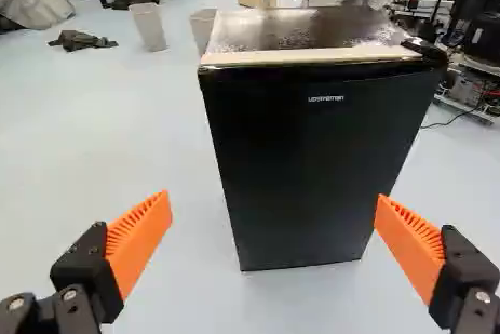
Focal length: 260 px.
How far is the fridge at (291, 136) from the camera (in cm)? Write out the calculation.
Real size ≈ 45.3 cm
Opposite edges: (213, 142), (418, 129)
Size in the image = √((418 - 213)² + (142 - 129)²) = 205 px
Depth = focal length × real size / size in the image = 260 × 45.3 / 205 = 57.5 cm
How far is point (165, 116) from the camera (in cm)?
173.8
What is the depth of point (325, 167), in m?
0.628
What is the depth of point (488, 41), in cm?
140.9
